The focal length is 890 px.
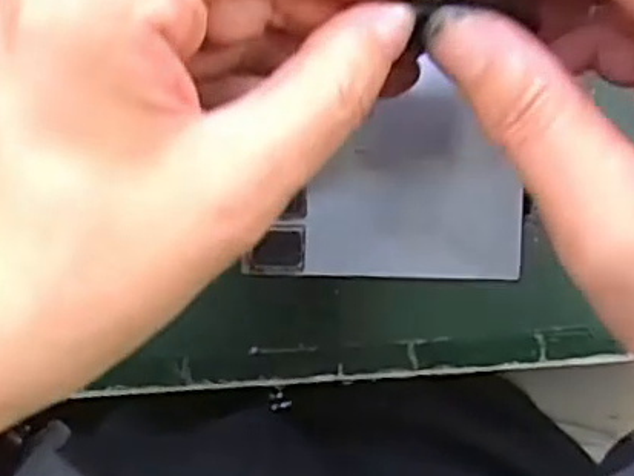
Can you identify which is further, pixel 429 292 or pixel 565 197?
pixel 429 292

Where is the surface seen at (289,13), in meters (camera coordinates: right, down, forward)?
(-0.006, -0.050, 0.194)

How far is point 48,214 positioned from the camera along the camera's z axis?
0.16 meters

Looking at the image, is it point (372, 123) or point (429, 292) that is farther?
point (429, 292)

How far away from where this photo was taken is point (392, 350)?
34.4 centimetres

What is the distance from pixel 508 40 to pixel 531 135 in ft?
0.07

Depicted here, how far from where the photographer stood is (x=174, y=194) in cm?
16.6

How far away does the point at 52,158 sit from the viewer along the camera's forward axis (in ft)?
0.52

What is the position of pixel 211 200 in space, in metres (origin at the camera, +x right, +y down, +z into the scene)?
(-0.020, -0.007, 0.169)

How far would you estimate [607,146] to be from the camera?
0.622 feet

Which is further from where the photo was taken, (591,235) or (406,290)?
(406,290)

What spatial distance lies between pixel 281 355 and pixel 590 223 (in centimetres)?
17.3

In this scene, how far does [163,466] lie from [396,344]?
0.11 m

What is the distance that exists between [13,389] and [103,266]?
32 mm

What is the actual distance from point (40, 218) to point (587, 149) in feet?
0.37

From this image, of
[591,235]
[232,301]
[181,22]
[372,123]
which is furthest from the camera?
[232,301]

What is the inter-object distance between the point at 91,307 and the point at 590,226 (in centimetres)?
10.3

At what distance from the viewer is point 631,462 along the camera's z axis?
247mm

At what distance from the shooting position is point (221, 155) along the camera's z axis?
0.554 ft

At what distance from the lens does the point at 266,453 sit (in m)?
0.30

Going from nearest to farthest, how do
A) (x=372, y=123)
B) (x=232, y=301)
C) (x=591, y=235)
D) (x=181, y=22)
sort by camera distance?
1. (x=181, y=22)
2. (x=591, y=235)
3. (x=372, y=123)
4. (x=232, y=301)

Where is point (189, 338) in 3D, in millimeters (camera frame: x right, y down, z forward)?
(-48, 37, 334)

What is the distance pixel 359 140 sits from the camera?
0.26 metres
